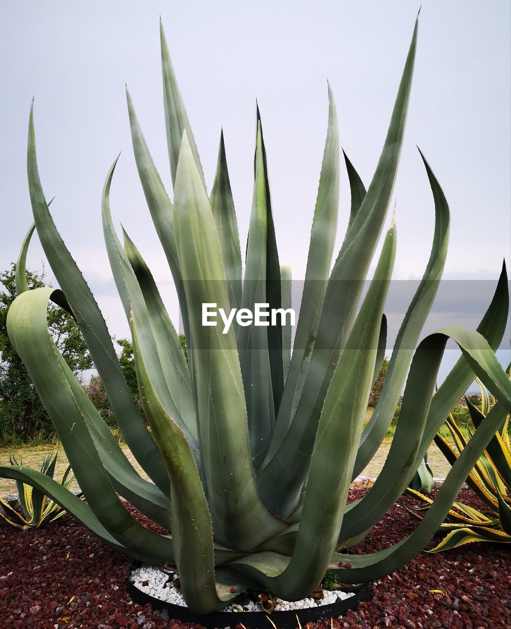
### I'd like the distance from the camera to the point at (121, 275). (in m)
2.47 metres

### Measure how far the curved leaf at (218, 372) and the green succulent leaf at (342, 296) are from each other. (in m)
0.43 metres

### Estimate the camera's range to the green succulent leaf at (342, 296). (in m)
2.07 metres

### what depth is the curved leaf at (218, 372) at
(in m)
1.94 metres

### Out of the point at (201, 249) and the point at (158, 499), which is closer in?
the point at (201, 249)

### What's the z-distance of the point at (237, 454) from the camera, in m?
2.05 metres

### distance the point at (237, 454) and the point at (158, 499)
(in m)
0.53 metres

### How long would a straight line from the point at (121, 275) to the point at (201, 249) be, in m?
0.69 metres

